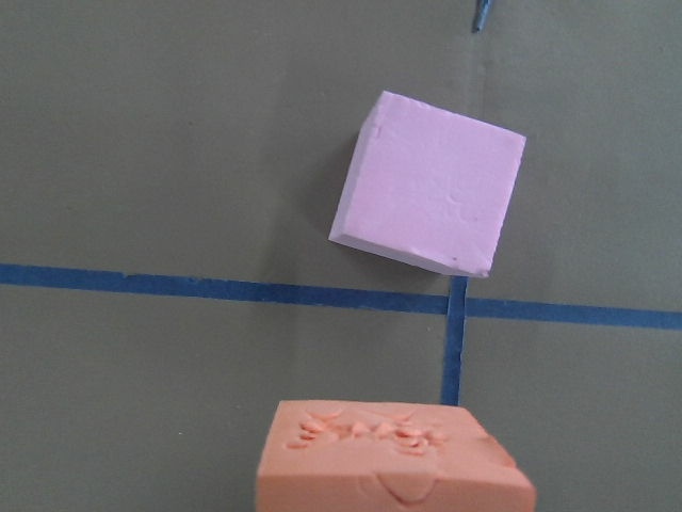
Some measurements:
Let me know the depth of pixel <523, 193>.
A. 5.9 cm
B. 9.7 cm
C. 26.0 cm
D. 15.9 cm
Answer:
C.
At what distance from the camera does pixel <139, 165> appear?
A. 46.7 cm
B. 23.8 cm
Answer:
B.
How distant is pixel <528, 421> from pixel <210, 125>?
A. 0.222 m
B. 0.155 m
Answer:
A.
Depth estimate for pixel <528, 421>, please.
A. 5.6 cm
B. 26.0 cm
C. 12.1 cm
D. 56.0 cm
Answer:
B.
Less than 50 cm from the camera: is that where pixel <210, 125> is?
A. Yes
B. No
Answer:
A.
